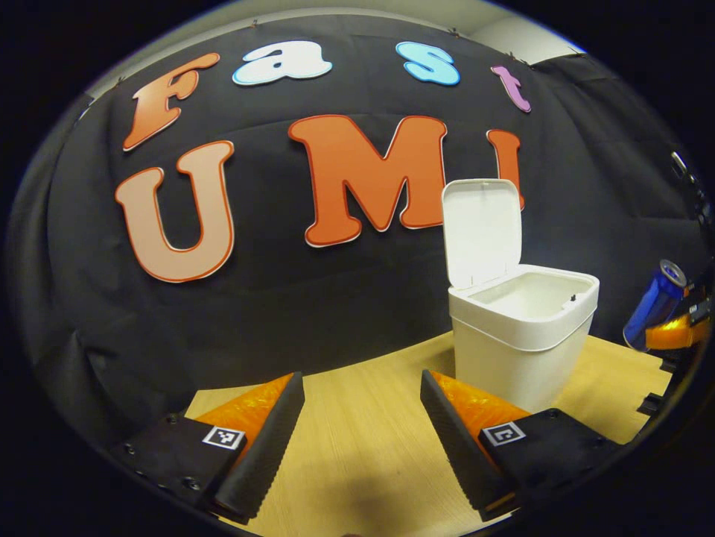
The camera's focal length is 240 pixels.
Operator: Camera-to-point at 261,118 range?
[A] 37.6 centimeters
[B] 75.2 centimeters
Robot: A
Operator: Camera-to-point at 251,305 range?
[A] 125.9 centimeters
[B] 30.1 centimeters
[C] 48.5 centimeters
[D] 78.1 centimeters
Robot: C
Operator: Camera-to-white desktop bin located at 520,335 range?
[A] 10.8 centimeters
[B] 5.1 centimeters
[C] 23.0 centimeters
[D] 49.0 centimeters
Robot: C
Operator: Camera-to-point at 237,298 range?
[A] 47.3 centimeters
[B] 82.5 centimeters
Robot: A
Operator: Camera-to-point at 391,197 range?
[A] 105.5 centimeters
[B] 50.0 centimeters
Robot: B
